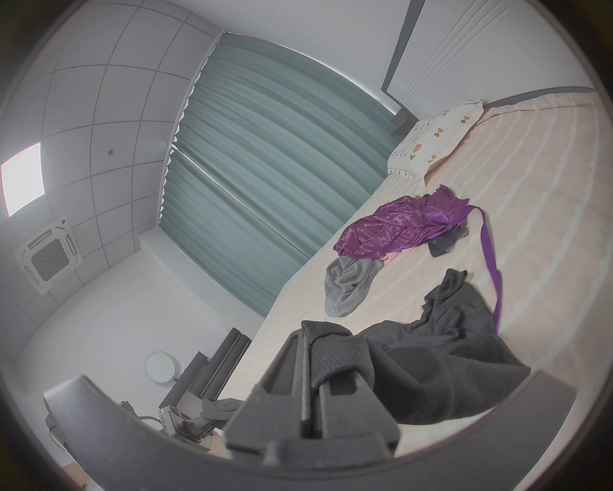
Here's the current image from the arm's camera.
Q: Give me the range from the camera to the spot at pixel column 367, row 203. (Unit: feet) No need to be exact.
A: Around 4 feet.
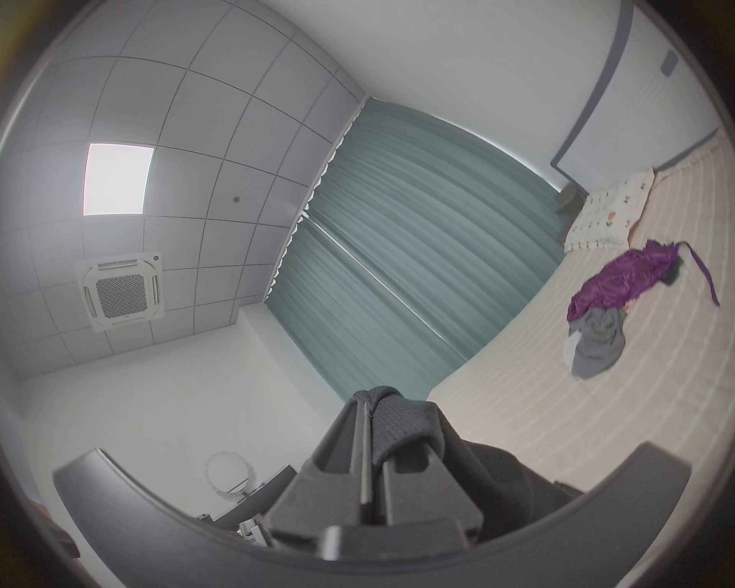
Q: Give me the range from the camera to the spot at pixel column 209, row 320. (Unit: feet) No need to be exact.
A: Around 8 feet.
